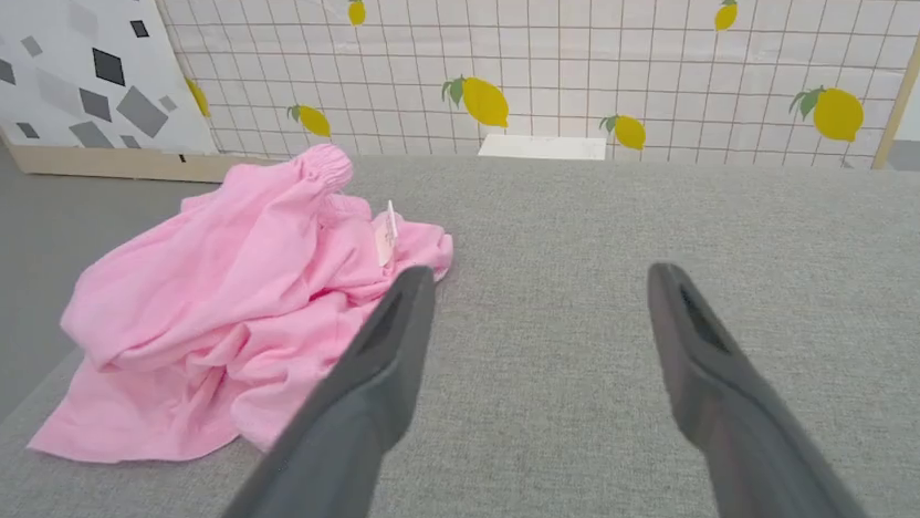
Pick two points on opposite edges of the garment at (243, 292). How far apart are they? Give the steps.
Real size ~ 18.0 cm
Edge pixels: (74, 459), (343, 195)
Size in the image = sqrt((343 - 74)**2 + (459 - 195)**2) = 377 px
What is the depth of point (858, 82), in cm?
84.4
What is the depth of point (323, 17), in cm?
91.4
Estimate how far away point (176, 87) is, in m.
1.03
